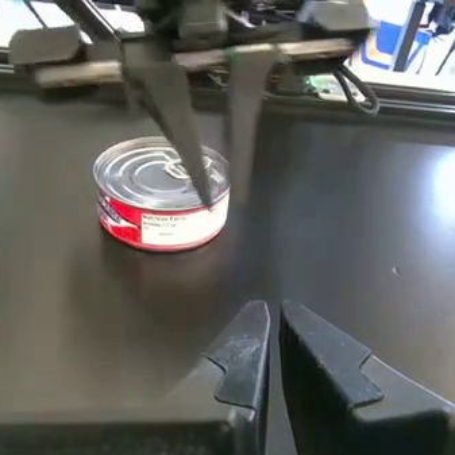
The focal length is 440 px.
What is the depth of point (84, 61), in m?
0.215
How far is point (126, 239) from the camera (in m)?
0.258
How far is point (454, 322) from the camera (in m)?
0.246
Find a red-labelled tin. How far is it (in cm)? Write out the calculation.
Position in the image: (162, 196)
Edges: (100, 194), (228, 194)
Apparent size = 228 - 100 = 128 px
Real size ≈ 7.3 cm
Distance from the camera = focal length × real size / apparent size = 440 × 7.3 / 128 = 25.1 cm
